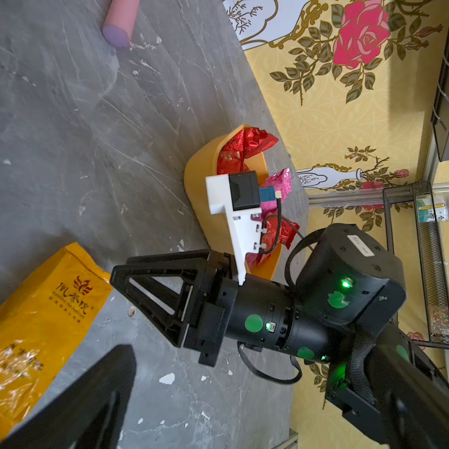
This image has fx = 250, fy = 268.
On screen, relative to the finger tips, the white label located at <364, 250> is higher.
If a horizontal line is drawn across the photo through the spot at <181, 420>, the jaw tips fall above it.
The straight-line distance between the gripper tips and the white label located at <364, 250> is 133 millimeters.
